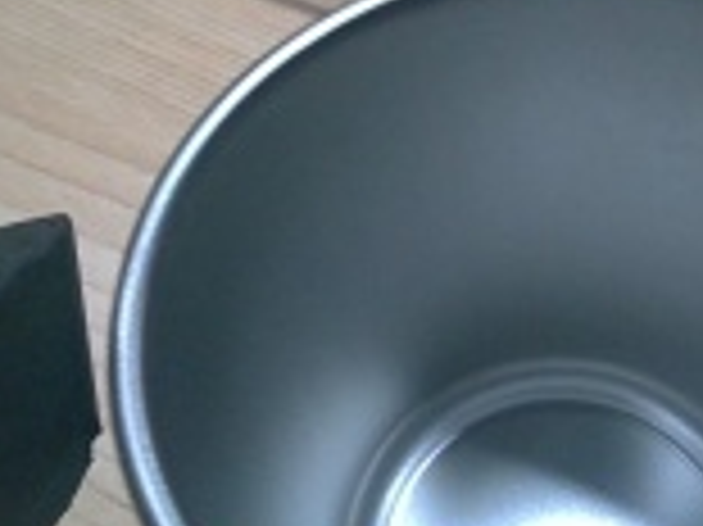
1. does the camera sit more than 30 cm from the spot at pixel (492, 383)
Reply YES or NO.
NO
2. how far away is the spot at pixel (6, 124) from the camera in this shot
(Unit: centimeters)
25.3 cm
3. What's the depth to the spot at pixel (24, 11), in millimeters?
275 mm
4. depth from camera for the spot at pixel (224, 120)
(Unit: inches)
3.6 in
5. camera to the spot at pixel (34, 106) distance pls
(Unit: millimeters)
255 mm
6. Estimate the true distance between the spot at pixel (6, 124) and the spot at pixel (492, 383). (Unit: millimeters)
165 mm
